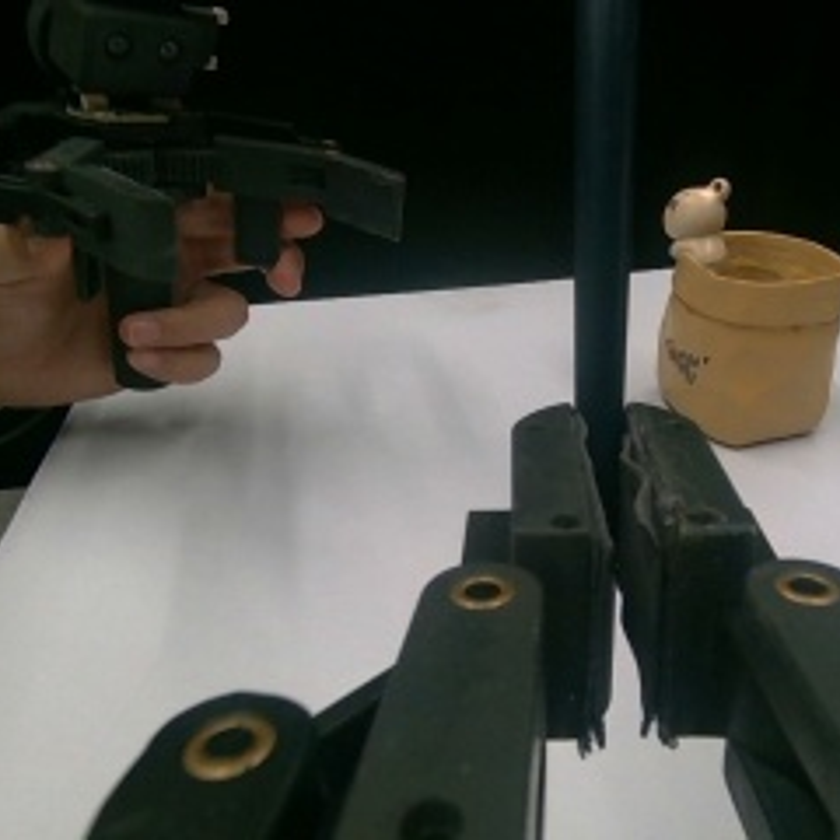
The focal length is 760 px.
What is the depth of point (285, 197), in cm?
29.3
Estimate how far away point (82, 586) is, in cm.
25.4
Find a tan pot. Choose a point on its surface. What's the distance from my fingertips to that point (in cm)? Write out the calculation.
Where the fingertips would meet: pixel (594, 464), depth ≈ 11.2 cm
Tan pot: pixel (754, 313), depth ≈ 30.6 cm
Ahead = object depth - fingertip depth = 30.6 - 11.2 = 19.4 cm
Right of the fingertips ≈ 8.0 cm
Down from the fingertips ≈ -4.9 cm
Distance = √(ahead² + right² + down²) = √(19.4² + 8.0² + (-4.9)²) = 21.5 cm
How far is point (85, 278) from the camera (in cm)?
25.4
